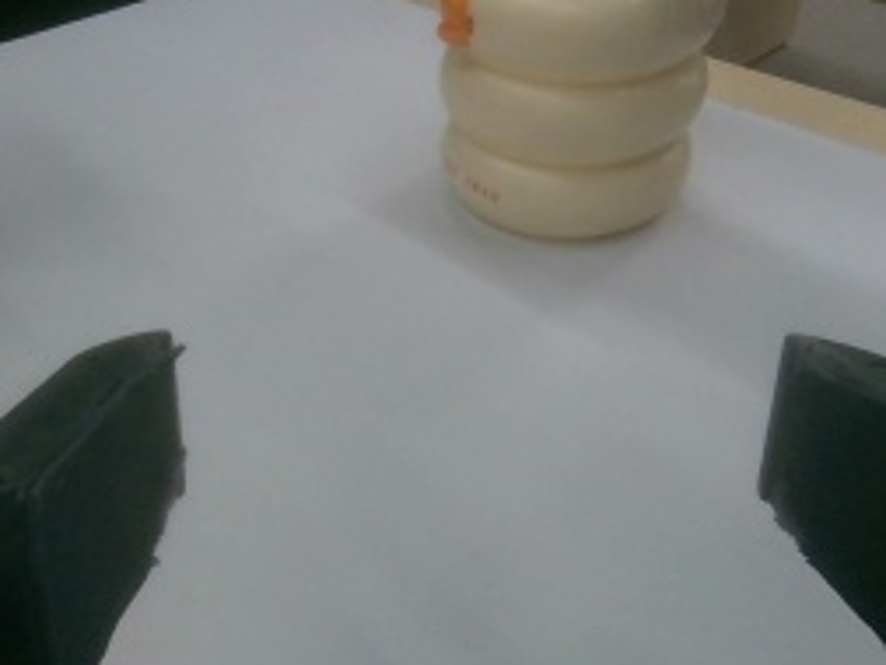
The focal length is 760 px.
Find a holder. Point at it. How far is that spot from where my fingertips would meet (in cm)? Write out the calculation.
Where the fingertips would meet: pixel (461, 366), depth ~ 11.2 cm
Holder: pixel (576, 71), depth ~ 25.9 cm
Ahead = object depth - fingertip depth = 25.9 - 11.2 = 14.7 cm
Right of the fingertips ~ 5.1 cm
Down from the fingertips ~ -9.2 cm
Straight-line distance = sqrt(ahead**2 + right**2 + down**2) = sqrt(14.7**2 + 5.1**2 + (-9.2)**2) = 18.1 cm
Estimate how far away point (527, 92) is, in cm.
27.0
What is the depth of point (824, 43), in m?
1.783
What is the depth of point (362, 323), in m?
0.277
